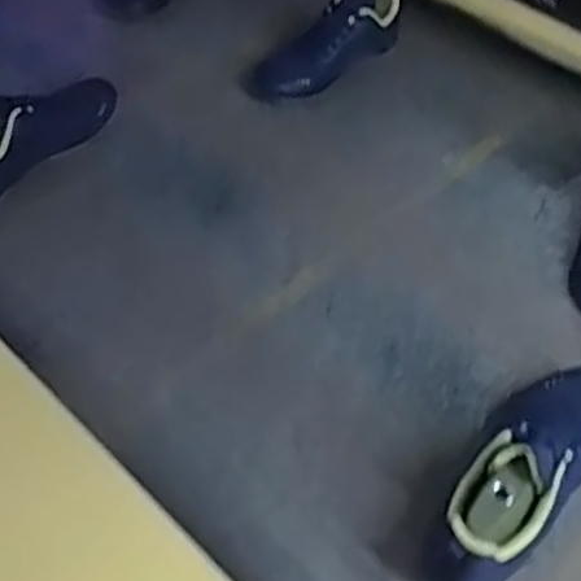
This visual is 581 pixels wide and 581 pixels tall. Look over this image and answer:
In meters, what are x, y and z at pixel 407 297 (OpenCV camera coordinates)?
(0.116, 0.007, 0.810)

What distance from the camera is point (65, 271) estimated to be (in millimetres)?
801

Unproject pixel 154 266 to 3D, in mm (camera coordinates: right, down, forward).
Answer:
(-132, -24, 814)

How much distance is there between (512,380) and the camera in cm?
74.5

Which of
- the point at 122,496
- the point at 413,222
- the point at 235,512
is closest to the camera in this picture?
the point at 122,496

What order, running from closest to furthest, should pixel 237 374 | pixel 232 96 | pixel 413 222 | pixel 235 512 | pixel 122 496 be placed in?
pixel 122 496 → pixel 235 512 → pixel 237 374 → pixel 413 222 → pixel 232 96

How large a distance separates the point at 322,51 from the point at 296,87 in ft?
0.18

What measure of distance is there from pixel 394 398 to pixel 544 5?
66.2 centimetres

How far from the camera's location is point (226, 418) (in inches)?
27.56

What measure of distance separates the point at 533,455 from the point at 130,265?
0.43m

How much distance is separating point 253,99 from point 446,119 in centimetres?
24.3

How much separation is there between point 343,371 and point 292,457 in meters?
0.09

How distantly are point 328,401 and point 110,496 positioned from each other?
0.728 feet

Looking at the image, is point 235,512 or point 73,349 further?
point 73,349

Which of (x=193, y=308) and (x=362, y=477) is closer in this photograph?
(x=362, y=477)

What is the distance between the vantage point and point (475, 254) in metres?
0.86

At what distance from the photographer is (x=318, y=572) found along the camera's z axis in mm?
632

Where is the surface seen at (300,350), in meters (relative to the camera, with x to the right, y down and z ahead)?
(0.009, 0.054, 0.744)

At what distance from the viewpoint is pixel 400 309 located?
79.6 cm

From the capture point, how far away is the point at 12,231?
2.711ft

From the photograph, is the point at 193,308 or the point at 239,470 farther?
the point at 193,308

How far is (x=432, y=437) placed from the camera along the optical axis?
0.70m

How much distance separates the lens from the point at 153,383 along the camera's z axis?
71.5 centimetres
